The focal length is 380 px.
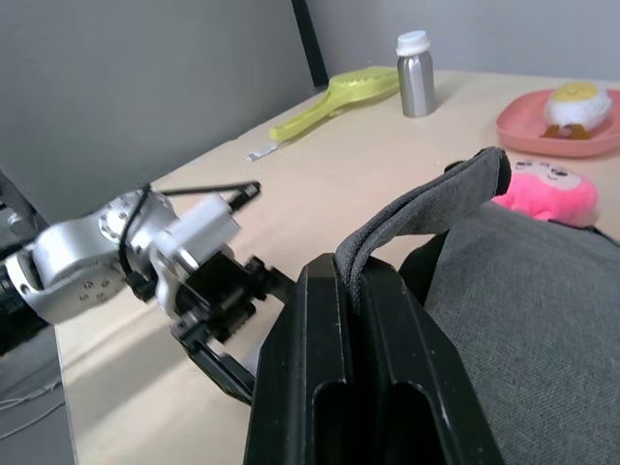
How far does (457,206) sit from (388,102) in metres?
0.640

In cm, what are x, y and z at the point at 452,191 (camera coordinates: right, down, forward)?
(3.8, -1.0, 10.0)

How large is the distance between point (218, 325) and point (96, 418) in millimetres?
156

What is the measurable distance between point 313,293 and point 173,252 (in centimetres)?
15.4

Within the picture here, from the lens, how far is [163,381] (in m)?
0.319

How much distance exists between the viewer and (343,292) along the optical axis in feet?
0.244

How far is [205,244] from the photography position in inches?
8.45

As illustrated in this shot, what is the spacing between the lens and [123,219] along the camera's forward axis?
27.5 cm

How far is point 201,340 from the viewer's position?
238 mm

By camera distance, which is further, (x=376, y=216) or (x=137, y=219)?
(x=137, y=219)

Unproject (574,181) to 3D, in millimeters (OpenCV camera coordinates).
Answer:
(227, -41, 322)

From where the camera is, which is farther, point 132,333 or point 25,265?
point 132,333

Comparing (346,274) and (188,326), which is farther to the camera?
(188,326)

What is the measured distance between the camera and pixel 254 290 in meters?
0.261

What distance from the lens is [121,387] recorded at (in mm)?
325

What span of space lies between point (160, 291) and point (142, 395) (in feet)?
0.394

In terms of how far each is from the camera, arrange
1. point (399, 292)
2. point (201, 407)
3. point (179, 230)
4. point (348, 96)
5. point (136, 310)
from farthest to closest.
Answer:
1. point (348, 96)
2. point (136, 310)
3. point (201, 407)
4. point (179, 230)
5. point (399, 292)

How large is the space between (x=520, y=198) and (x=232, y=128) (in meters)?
0.600

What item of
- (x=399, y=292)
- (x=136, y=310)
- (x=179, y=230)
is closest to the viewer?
(x=399, y=292)

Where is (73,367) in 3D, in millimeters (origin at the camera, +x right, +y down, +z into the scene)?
(-228, 133, 361)

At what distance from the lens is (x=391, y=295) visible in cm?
7.1

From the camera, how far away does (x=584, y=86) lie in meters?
0.414
